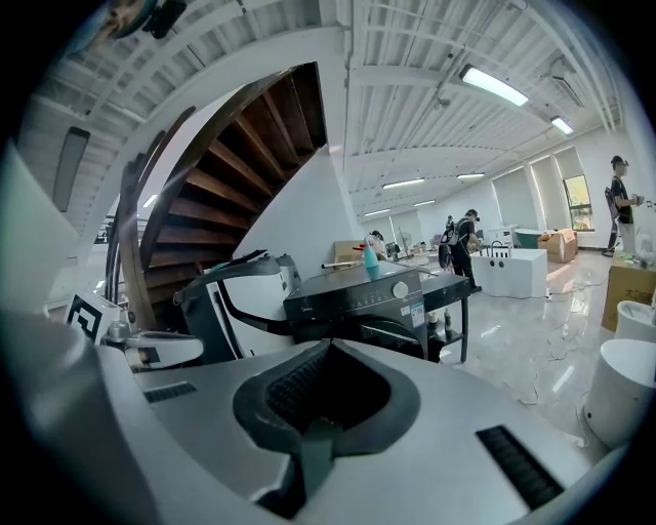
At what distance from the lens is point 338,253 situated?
1.916 m

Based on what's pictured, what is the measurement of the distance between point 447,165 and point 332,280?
4.953 m

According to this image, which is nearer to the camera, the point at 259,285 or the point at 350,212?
the point at 259,285

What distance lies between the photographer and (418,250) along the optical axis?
599.8 cm

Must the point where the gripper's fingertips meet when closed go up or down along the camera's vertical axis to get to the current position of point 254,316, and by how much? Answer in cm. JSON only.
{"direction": "down", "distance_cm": 23.2}

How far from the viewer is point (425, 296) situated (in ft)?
3.235

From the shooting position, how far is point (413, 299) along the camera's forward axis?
1.948ft

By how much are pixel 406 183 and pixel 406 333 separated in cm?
425.9

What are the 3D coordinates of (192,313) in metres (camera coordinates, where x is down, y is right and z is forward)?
(0.290, -0.827, 0.721)

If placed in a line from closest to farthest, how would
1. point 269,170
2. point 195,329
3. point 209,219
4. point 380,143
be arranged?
point 195,329, point 209,219, point 269,170, point 380,143

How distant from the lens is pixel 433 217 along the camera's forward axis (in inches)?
223.05

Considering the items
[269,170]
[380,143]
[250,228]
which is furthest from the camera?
[380,143]

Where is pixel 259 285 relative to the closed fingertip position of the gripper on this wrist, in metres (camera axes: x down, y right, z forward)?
(0.063, -0.387, 0.709)

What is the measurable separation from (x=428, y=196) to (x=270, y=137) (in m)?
6.157

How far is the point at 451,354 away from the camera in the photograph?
121.8 cm

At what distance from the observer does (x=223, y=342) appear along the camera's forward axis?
0.737 meters

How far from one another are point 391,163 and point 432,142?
980 millimetres

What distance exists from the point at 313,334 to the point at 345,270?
1.922 feet

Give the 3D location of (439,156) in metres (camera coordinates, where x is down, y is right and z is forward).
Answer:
(-2.561, 2.565, 2.760)

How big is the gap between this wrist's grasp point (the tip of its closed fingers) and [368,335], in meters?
0.565

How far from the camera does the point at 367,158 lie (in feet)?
8.425

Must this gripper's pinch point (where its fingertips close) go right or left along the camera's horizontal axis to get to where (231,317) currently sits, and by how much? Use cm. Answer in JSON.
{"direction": "left", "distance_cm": 54.3}

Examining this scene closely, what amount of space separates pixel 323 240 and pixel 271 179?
3.461 ft

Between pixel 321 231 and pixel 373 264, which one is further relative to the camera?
pixel 321 231

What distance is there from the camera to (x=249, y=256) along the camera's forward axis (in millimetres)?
921

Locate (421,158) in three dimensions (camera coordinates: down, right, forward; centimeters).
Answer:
(-244.8, 209.8, 284.1)
